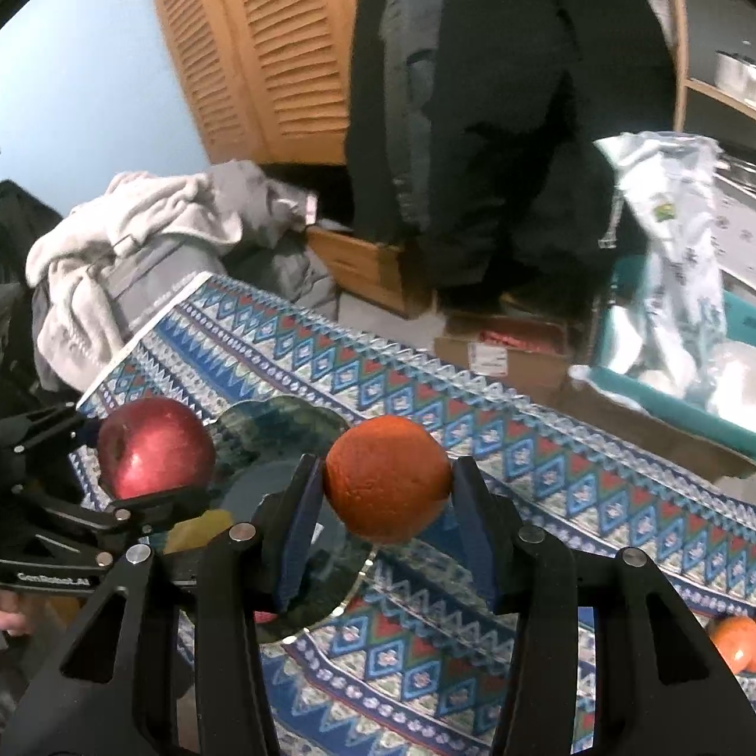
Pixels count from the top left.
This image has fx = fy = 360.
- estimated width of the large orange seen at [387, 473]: 0.041 m.
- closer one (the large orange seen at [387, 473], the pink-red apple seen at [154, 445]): The large orange.
